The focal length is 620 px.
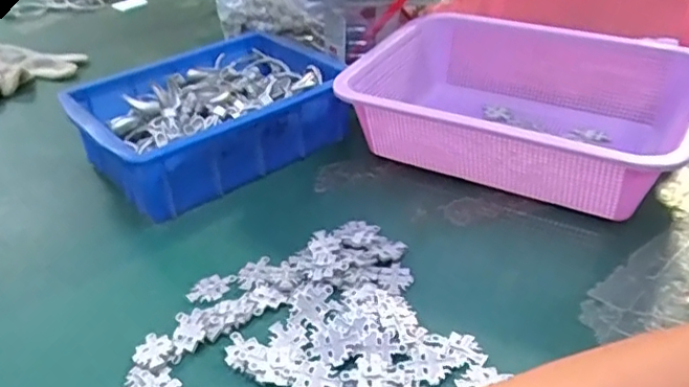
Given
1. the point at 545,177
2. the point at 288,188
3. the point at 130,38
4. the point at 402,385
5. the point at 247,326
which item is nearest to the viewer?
the point at 402,385

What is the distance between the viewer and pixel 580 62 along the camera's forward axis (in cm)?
65.4

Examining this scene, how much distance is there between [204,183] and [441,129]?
20.8 cm

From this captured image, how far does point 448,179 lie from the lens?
563mm

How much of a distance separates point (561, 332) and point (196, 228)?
0.298m

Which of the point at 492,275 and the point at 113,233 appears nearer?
the point at 492,275

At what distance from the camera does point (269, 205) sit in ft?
1.774

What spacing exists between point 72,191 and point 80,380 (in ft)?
0.777

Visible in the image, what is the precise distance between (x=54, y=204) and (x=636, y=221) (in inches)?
19.70

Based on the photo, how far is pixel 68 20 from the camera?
949 mm

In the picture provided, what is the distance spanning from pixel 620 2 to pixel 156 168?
24.25 inches

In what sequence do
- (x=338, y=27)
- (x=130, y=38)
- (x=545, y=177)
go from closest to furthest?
(x=545, y=177)
(x=338, y=27)
(x=130, y=38)

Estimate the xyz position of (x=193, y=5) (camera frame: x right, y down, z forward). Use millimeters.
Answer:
(-246, -306, 1001)

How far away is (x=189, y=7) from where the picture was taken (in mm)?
1004

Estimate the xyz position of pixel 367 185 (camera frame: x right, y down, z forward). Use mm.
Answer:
(20, -7, 549)

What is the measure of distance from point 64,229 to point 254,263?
17.8cm

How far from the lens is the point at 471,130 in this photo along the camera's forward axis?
487 millimetres

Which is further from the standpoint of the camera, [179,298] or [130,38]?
[130,38]

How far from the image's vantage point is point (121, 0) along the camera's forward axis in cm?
101.0

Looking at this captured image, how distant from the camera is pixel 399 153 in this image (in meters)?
0.571

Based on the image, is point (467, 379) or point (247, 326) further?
point (247, 326)

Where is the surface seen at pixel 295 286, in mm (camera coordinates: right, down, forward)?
(-35, 67, 446)

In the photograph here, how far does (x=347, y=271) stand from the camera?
0.455m
